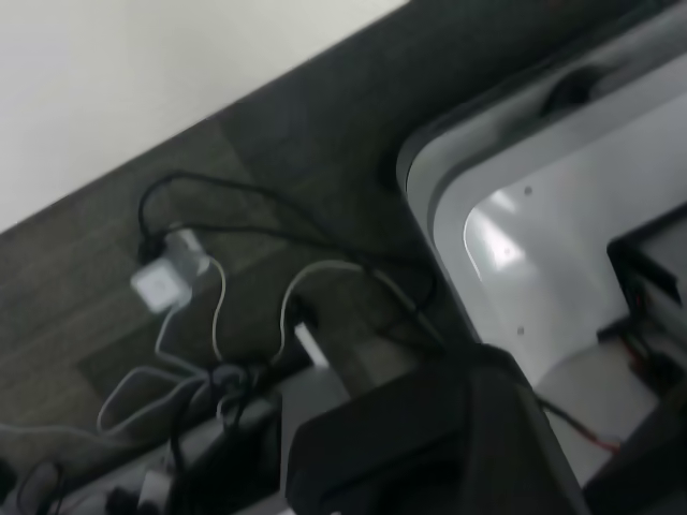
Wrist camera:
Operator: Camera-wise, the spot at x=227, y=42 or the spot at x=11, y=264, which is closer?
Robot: The spot at x=227, y=42
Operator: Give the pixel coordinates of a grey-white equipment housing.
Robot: x=559, y=235
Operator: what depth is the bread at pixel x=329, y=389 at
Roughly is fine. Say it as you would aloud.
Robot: Can't see any bread
